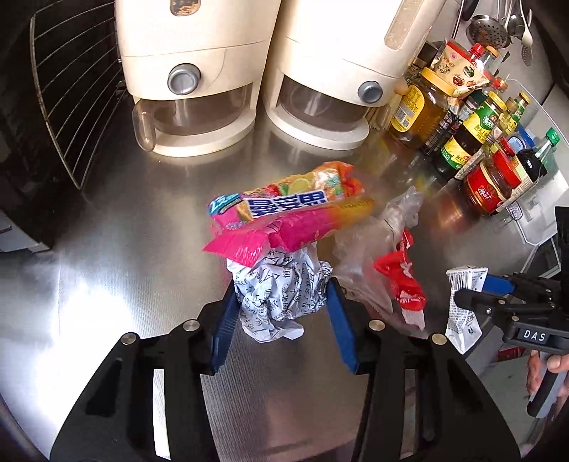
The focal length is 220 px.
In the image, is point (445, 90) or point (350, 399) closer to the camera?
point (350, 399)

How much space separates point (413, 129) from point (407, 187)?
110mm

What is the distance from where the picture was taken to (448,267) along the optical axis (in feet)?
0.686

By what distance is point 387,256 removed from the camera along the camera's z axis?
0.489 feet

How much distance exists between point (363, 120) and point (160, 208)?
295mm

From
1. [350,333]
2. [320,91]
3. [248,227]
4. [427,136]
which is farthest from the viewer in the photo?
[427,136]

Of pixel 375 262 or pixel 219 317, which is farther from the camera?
pixel 375 262

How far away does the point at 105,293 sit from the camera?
0.418 feet

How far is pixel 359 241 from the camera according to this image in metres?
0.154

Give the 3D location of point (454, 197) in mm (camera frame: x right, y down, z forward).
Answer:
(285, -55, 284)

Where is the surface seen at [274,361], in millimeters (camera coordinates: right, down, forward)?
(-8, 94, 136)

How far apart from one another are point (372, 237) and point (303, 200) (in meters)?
0.066

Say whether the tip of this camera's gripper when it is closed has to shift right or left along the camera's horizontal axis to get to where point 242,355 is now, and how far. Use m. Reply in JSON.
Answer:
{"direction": "left", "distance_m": 0.030}

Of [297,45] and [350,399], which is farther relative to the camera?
[297,45]

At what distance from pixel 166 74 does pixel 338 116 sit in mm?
197

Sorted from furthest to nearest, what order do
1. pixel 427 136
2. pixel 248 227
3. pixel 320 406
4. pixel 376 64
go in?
1. pixel 427 136
2. pixel 376 64
3. pixel 320 406
4. pixel 248 227

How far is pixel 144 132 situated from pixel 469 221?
45.5 cm

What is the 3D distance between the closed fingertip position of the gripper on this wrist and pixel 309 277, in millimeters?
36

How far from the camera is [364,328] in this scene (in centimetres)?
7.2

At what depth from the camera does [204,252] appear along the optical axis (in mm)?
165

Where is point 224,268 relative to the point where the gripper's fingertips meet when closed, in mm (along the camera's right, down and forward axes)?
(-46, -5, 32)

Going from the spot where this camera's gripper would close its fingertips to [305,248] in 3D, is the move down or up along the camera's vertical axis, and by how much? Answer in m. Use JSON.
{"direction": "up", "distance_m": 0.026}

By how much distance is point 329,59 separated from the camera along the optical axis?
156 millimetres

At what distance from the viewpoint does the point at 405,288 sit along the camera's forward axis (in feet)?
0.464

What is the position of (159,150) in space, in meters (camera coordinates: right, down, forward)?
(-0.135, -0.086, 0.196)

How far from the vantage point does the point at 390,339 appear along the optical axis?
63mm

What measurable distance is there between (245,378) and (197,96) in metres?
0.221
